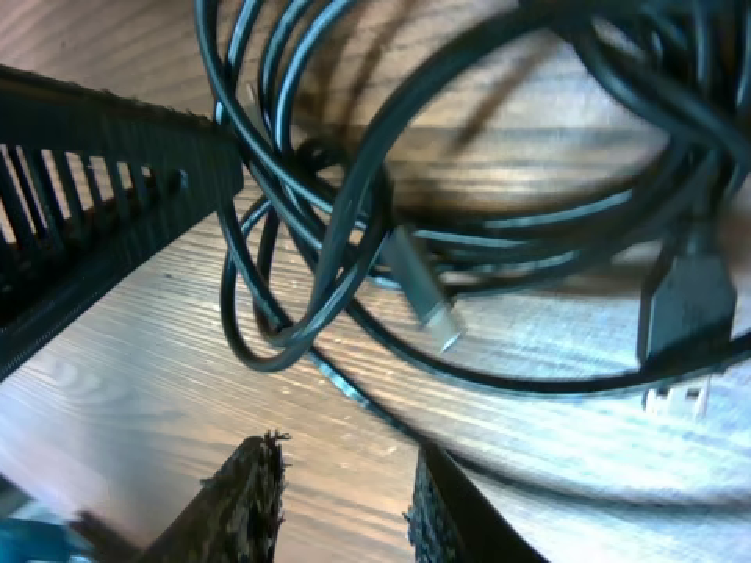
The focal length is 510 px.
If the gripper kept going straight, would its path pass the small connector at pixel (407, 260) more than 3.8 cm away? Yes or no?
No.
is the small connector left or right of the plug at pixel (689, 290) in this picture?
left
